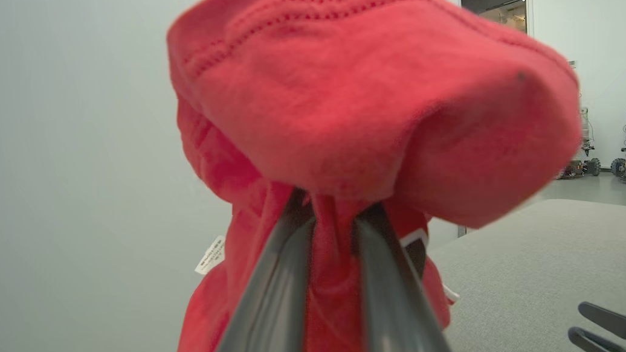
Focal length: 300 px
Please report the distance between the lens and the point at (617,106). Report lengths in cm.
291.2 cm
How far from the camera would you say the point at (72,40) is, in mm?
565 mm
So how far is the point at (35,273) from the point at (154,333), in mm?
286 mm
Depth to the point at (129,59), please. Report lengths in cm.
62.7 cm
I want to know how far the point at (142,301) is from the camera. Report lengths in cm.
70.3 cm
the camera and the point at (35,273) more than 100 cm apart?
no
